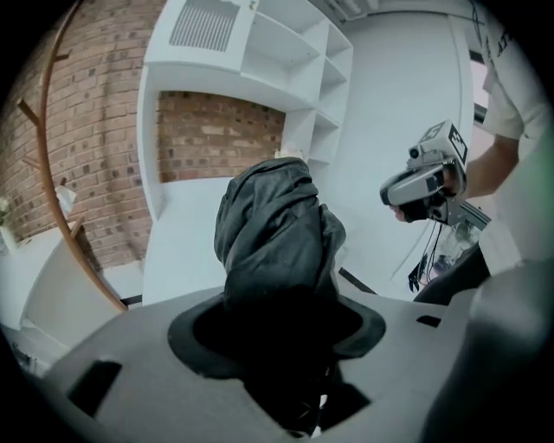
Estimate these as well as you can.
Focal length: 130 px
Q: Where in the image can you see a brick wall?
A: (213, 130)
